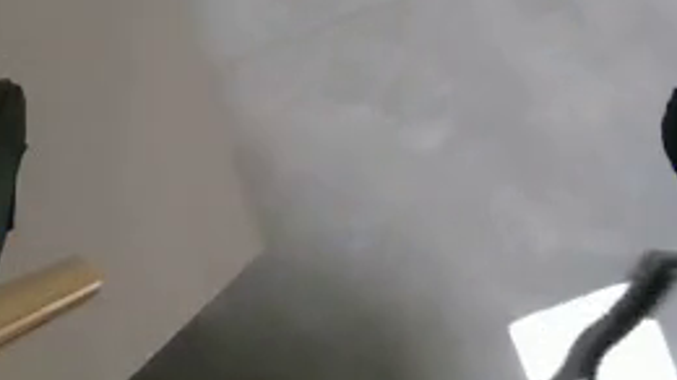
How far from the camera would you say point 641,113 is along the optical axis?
771 mm

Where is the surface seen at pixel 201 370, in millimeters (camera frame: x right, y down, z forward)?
(-131, 169, 810)

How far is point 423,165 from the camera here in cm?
78.2

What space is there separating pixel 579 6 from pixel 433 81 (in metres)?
0.146

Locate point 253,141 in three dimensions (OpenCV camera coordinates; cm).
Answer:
(-8.1, -4.5, 78.6)

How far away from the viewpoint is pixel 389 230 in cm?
78.9

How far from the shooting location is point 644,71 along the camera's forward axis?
0.770 meters

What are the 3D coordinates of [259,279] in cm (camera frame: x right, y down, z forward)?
(-7.7, 8.3, 80.1)

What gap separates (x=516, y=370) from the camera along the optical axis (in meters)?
0.798

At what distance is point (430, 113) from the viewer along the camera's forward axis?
2.547ft

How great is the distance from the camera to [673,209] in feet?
2.562

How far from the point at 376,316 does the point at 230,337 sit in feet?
0.451

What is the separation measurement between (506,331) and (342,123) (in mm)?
240

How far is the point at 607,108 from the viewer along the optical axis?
77.2 cm

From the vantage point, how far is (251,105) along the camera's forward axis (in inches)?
30.73
